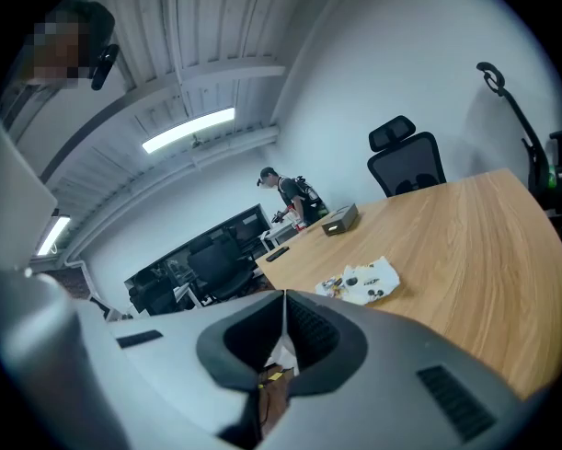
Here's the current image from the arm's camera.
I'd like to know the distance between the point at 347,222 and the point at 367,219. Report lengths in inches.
around 4.0 inches

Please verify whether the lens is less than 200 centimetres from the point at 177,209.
no

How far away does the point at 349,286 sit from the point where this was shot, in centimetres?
around 24.4 centimetres

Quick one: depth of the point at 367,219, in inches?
around 23.5 inches

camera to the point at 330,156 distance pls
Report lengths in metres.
around 1.791 metres

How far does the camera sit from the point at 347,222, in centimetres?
around 62.1 centimetres

